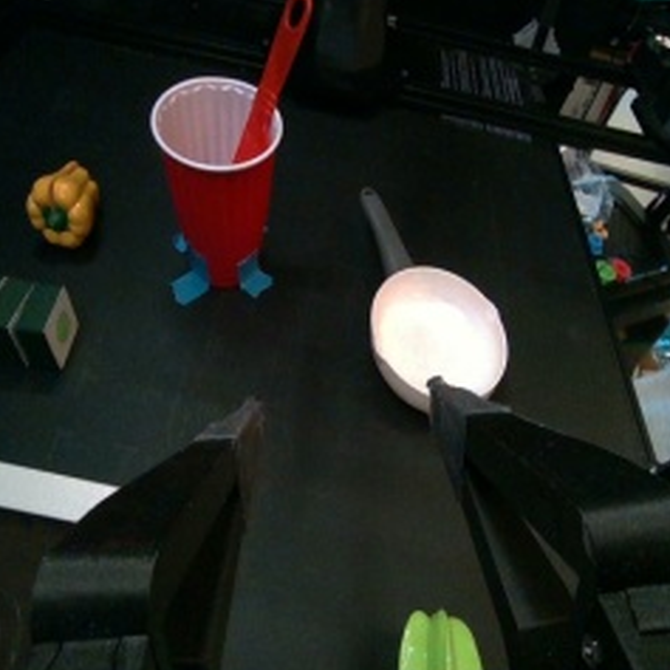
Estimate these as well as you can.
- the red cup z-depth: 0.329 meters
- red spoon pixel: x=275, y=63
